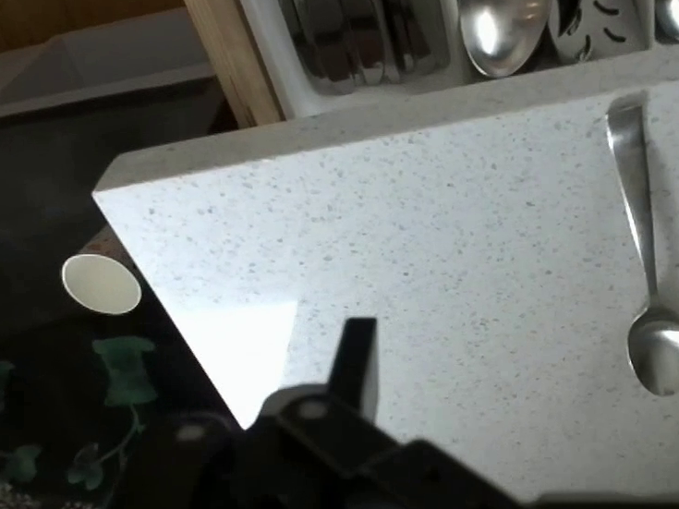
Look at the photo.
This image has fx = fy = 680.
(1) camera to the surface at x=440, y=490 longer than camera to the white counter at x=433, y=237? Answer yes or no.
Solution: no
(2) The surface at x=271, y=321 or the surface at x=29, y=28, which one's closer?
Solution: Comparing how far the surface at x=29, y=28 and the surface at x=271, y=321 are from the camera, the nearer is the surface at x=271, y=321.
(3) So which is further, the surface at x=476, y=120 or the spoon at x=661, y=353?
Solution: Of the two, the surface at x=476, y=120 and the spoon at x=661, y=353, the farther is the spoon at x=661, y=353.
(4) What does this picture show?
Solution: A speckled white countertop with a metal spoon on it, next to an open drawer of utensils, with a dark gripper reaching in from the bottom.
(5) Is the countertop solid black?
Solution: No, the countertop is white with grey speckles.
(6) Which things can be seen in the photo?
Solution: Countertop, spoons, utensil drawer, cup, gripper, leaf-patterned dark surface
